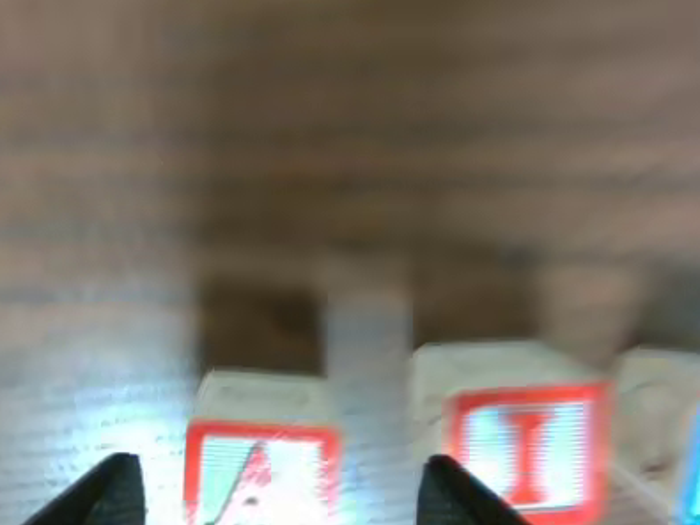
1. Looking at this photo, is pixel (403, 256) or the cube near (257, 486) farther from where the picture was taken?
Pixel (403, 256).
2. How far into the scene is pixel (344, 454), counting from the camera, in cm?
14.2 cm.
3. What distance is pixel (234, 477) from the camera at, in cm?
10.8 cm.
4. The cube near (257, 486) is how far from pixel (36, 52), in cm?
10.5 cm.
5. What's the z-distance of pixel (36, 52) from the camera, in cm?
12.2 cm.
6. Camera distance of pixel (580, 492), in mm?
117 mm.
